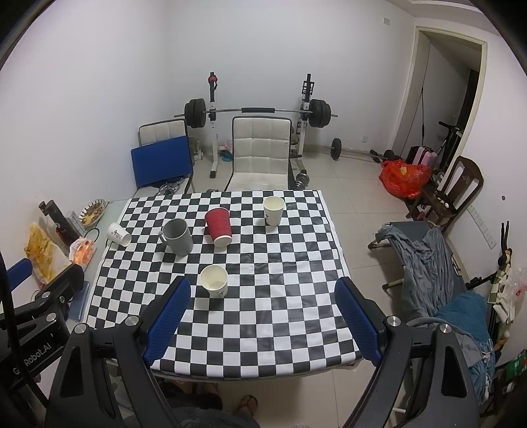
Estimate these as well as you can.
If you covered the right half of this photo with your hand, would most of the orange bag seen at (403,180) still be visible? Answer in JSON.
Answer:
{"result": "no"}
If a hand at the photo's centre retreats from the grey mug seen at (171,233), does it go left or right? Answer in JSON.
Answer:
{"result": "right"}
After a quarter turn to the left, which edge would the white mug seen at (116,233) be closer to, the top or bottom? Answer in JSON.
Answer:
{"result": "bottom"}
